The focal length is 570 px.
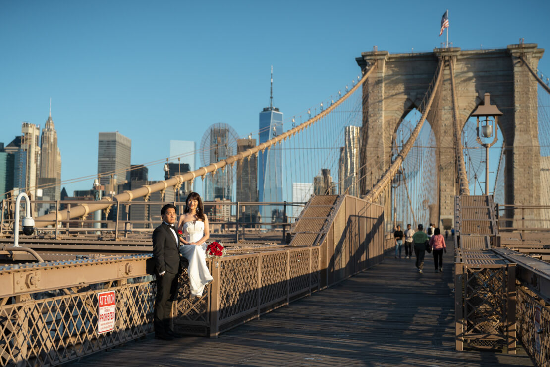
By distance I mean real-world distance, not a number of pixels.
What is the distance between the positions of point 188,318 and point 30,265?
269 cm

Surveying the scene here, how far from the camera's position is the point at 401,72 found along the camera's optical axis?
47.3 m

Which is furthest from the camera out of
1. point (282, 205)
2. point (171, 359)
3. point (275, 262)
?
point (282, 205)

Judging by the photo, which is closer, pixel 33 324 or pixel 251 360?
pixel 33 324

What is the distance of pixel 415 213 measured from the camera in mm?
41094

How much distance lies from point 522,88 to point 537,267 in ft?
137

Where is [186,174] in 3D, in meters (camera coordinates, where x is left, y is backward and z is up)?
(3.43, -21.91, 0.35)

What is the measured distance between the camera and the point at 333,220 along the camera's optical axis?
1311 cm

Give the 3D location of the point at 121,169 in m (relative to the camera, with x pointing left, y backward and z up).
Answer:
(6.78, -25.09, 0.60)

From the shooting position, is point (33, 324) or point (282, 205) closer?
point (33, 324)

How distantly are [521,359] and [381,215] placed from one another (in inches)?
618

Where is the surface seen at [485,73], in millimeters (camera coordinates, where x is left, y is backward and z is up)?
(-16947, -45750, 8843)

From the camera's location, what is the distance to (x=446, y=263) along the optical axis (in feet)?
73.2

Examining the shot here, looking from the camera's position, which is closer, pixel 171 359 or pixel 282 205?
pixel 171 359

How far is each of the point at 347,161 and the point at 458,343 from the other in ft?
88.7

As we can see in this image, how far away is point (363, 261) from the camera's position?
59.7 ft

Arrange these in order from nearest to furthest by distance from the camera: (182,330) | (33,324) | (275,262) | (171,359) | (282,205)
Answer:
1. (33,324)
2. (171,359)
3. (182,330)
4. (275,262)
5. (282,205)

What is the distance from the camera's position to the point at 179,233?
23.7 ft

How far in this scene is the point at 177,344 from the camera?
667 cm

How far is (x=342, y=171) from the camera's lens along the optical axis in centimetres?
3175

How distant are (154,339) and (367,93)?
138 ft

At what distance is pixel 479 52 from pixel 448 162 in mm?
9252

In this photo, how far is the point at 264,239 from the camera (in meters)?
21.1
